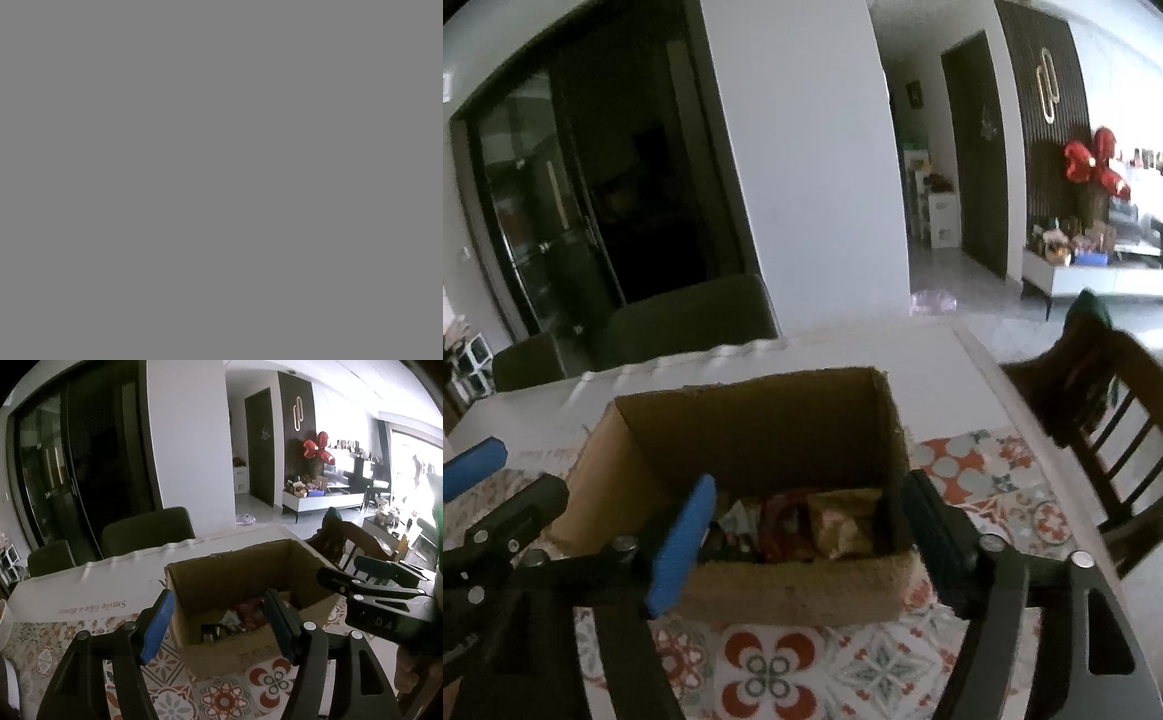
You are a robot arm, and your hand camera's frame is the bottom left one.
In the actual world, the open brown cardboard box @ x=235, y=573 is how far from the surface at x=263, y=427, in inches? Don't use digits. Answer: One hundred nineteen inches.
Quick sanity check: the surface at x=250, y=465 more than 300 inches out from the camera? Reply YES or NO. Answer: NO.
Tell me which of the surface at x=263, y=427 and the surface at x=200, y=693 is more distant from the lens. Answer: The surface at x=263, y=427.
